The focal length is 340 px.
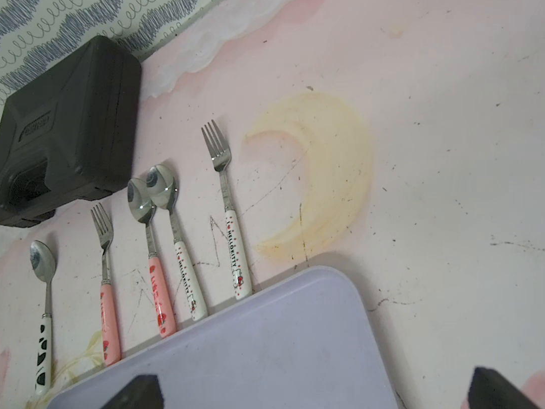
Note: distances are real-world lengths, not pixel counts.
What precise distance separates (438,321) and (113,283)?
1.144 ft

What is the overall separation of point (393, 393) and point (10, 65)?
24.14 inches

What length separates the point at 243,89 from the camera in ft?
1.249

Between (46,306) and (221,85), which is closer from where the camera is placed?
(221,85)

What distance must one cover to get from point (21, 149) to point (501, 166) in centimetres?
54.0

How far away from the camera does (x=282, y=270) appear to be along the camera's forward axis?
0.949 feet

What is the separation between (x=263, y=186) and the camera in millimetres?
326

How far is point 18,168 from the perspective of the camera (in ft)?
1.525

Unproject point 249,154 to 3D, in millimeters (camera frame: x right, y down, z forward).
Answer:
(-21, -48, 348)

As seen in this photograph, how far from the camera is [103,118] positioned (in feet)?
1.412

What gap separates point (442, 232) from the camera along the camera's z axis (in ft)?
0.737

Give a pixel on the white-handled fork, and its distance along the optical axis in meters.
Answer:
[232,252], 0.318 meters

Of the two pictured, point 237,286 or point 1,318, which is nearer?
point 237,286

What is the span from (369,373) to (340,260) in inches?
3.01

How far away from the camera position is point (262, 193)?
32.4 cm

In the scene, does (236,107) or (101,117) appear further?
(101,117)

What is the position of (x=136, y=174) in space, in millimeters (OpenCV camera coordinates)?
(-166, -36, 445)

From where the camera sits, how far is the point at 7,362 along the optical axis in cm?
48.2
